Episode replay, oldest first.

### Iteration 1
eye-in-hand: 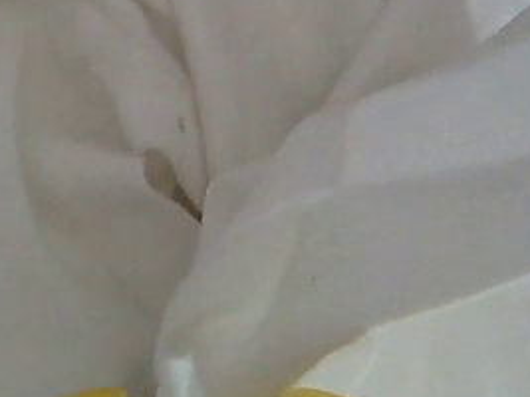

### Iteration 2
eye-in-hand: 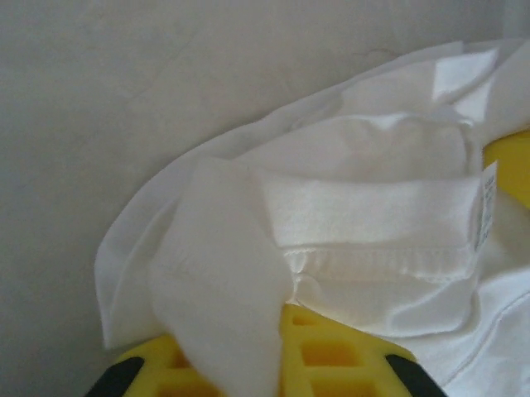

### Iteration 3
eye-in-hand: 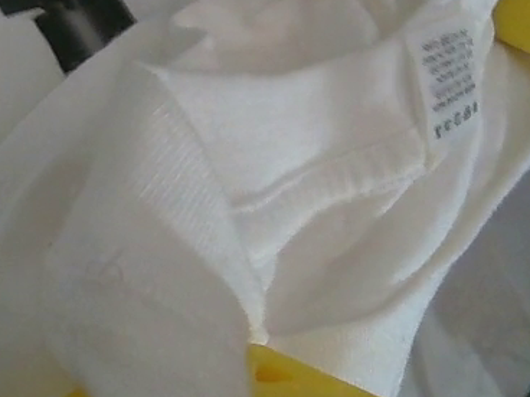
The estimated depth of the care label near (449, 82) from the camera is 12.6 cm.
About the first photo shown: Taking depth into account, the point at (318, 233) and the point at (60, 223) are 10.0 cm apart.
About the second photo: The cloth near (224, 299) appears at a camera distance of 6.7 cm.
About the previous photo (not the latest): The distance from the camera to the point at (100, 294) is 7.4 cm.
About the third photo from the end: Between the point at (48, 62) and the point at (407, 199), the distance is 12.5 cm.
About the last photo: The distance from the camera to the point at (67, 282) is 6.9 cm.
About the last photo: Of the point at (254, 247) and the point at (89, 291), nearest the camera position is the point at (89, 291).
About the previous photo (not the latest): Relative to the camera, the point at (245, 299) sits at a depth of 6.9 cm.
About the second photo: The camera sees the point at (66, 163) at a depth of 6.8 cm.
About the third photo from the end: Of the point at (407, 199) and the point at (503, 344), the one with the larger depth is the point at (503, 344).
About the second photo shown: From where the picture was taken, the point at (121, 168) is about 7.4 cm away.
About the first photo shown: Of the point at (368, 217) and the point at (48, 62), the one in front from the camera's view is the point at (368, 217).
